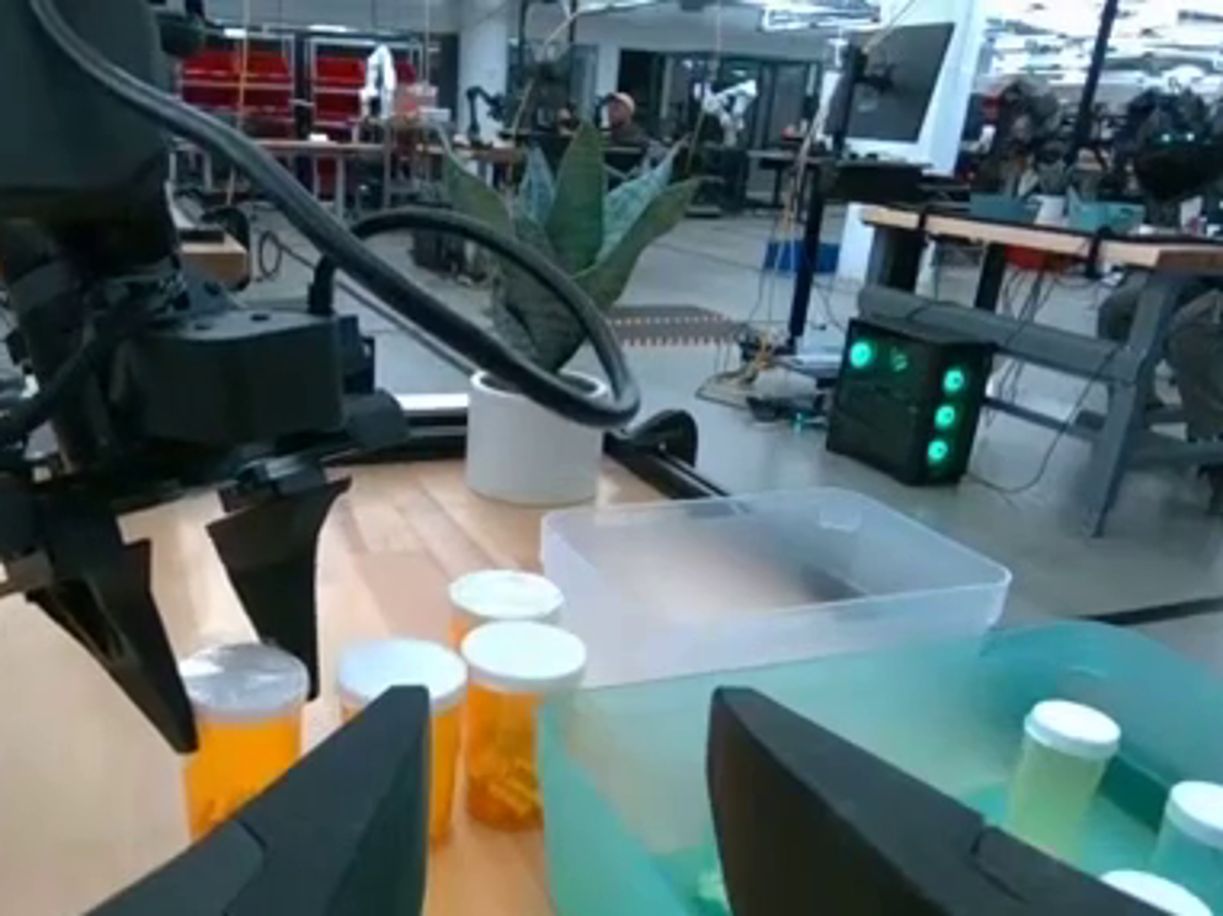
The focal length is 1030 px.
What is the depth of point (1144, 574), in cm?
280.7
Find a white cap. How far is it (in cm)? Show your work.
Position in the image: (392, 661)
Edge pixels: (337, 670), (465, 676)
Span in pixels = sqrt((465 - 337)**2 + (676 - 670)**2) = 128 px
True span ~ 4.6 cm
Depth = focal length * true span / span in pixels = 1030 * 4.6 / 128 = 37.0 cm
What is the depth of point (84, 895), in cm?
35.8
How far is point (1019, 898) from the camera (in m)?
0.06
